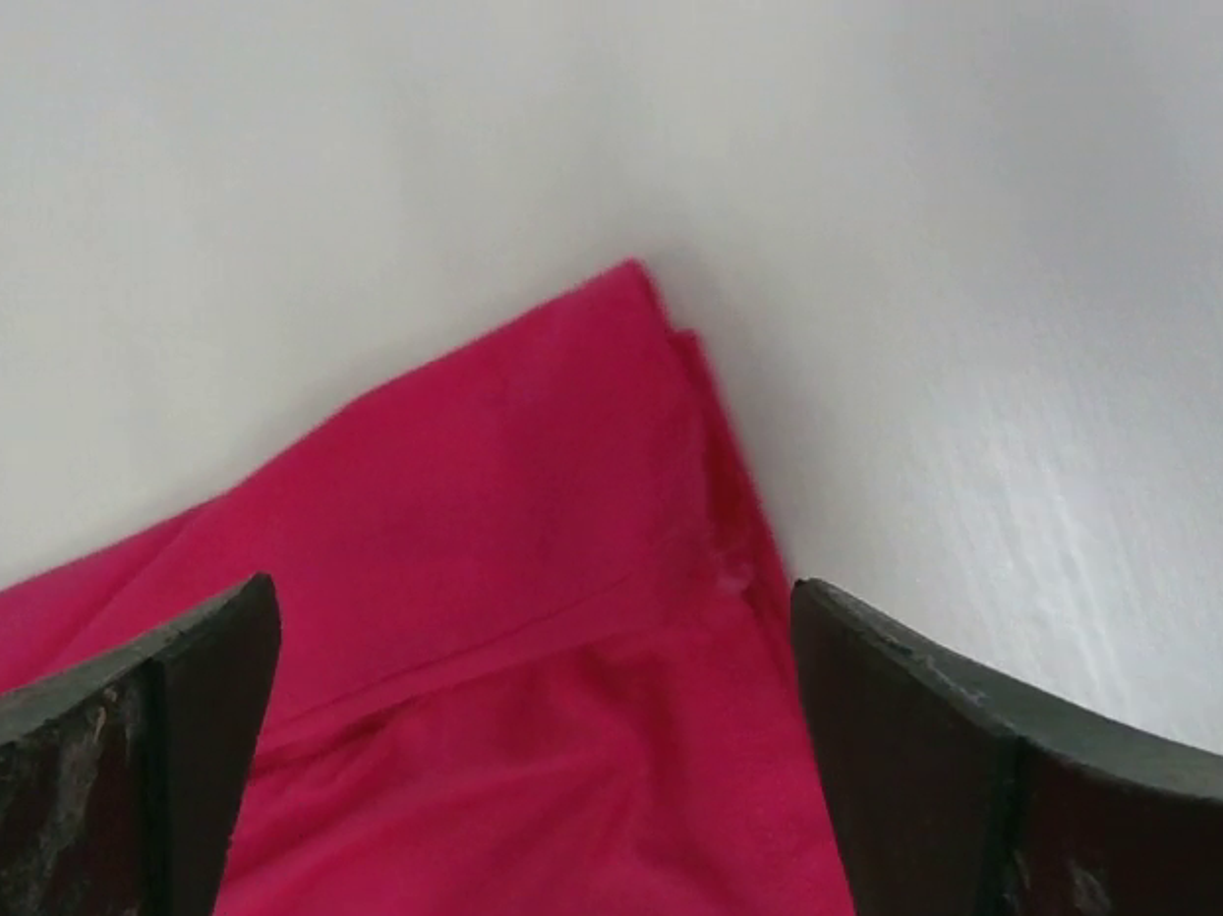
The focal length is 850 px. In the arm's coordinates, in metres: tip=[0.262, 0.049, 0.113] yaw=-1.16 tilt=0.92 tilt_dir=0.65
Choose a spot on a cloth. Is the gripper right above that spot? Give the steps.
Cloth: pixel (533, 781)
Going straight down, the gripper lands at: (644, 552)
Error right in the picture ≈ -0.035 m
Error up in the picture ≈ -0.070 m
Picture right, in the arm's axes = (cos(yaw), sin(yaw)) = (cos(-1.16), sin(-1.16)) = (0.399, -0.917)
Picture up, in the arm's axes = (-sin(yaw), cos(yaw)) = (0.917, 0.399)
Move = error right · picture right + error up · picture up = -0.035 · (0.399, -0.917) + (-0.070) · (0.917, 0.399) = (-0.078, 0.004) m
Goal = tip + move = (0.262, 0.049) + (-0.078, 0.004) = (0.184, 0.053) m
Length of the move = √((-0.078)² + 0.004²) = 0.078 m
Lined up (within 0.02 m)? 0.078 ≥ 0.02, so no
